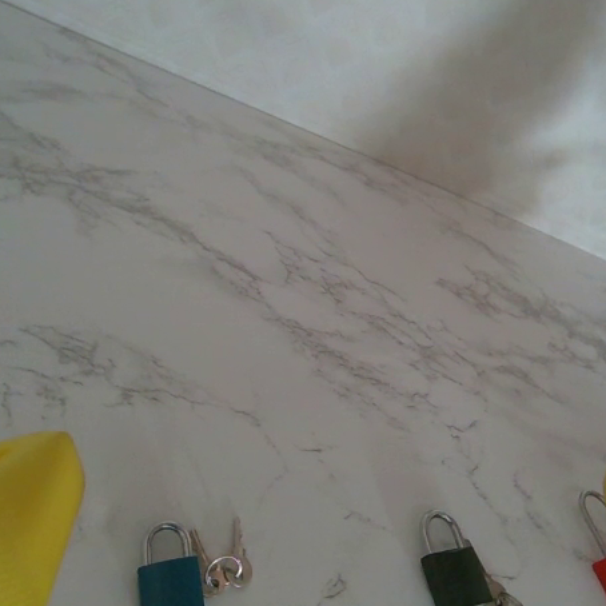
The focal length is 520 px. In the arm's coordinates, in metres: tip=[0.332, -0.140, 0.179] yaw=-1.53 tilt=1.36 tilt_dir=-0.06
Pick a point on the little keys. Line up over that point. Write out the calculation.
Little keys: at (228, 566)
Where the gripper would land: below the image
Error right in the image ≈ 0.022 m
Error up in the image ≈ 0.039 m
Image right, in the arm's axes = (cos(yaw), sin(yaw)) = (cos(-1.53), sin(-1.53)) = (0.041, -0.999)
Image up, in the arm's axes = (-sin(yaw), cos(yaw)) = (0.999, 0.041)
Move = error right · image right + error up · image up = 0.022 · (0.041, -0.999) + 0.039 · (0.999, 0.041) = (0.040, -0.020) m
Target = tip + move = (0.332, -0.140) + (0.040, -0.020) = (0.372, -0.160) m
Length of the move = √(0.040² + (-0.020)²) = 0.045 m
Lined up before moving (within 0.02 m)? 0.045 ≥ 0.02, so no
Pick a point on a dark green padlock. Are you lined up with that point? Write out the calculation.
Dark green padlock: at (455, 581)
Where the gripper would land: below the image
Error right in the image ≈ 0.135 m
Error up in the image ≈ 0.047 m
Image right, in the arm's axes = (cos(yaw), sin(yaw)) = (cos(-1.53), sin(-1.53)) = (0.041, -0.999)
Image up, in the arm's axes = (-sin(yaw), cos(yaw)) = (0.999, 0.041)
Move = error right · image right + error up · image up = 0.135 · (0.041, -0.999) + 0.047 · (0.999, 0.041) = (0.052, -0.133) m
Target = tip + move = (0.332, -0.140) + (0.052, -0.133) = (0.384, -0.273) m
Length of the move = √(0.052² + (-0.133)²) = 0.143 m
Lined up (within 0.02 m)? 0.143 ≥ 0.02, so no
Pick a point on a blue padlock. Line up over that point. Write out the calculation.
Blue padlock: at (171, 591)
Where the gripper would land: below the image
Error right in the image ≈ -0.003 m
Error up in the image ≈ 0.022 m
Image right, in the arm's axes = (cos(yaw), sin(yaw)) = (cos(-1.53), sin(-1.53)) = (0.041, -0.999)
Image up, in the arm's axes = (-sin(yaw), cos(yaw)) = (0.999, 0.041)
Move = error right · image right + error up · image up = -0.003 · (0.041, -0.999) + 0.022 · (0.999, 0.041) = (0.022, 0.004) m
Target = tip + move = (0.332, -0.140) + (0.022, 0.004) = (0.354, -0.136) m
Length of the move = √(0.022² + 0.004²) = 0.022 m
Lined up before moving (within 0.02 m)? 0.022 ≥ 0.02, so no
